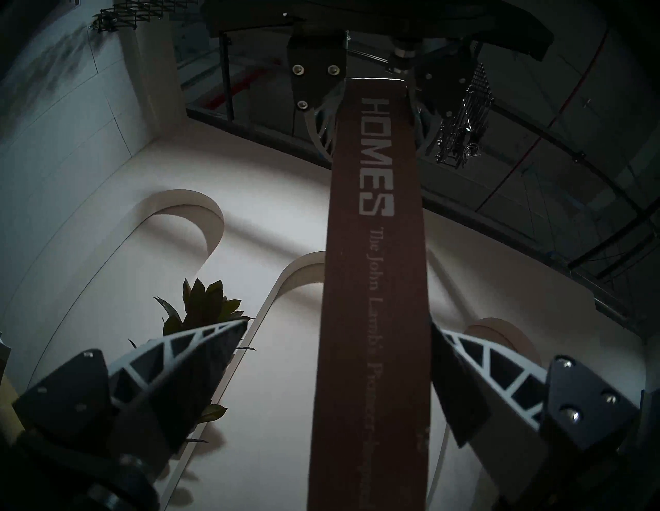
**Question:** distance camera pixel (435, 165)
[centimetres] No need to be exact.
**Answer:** 372 cm

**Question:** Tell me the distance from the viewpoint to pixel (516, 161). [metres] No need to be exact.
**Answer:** 3.17 m

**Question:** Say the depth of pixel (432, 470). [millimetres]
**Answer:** 1192 mm

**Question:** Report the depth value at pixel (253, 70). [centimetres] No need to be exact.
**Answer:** 349 cm

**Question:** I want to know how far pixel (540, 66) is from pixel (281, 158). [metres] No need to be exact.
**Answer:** 3.38 m

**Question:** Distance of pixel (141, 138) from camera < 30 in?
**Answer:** No

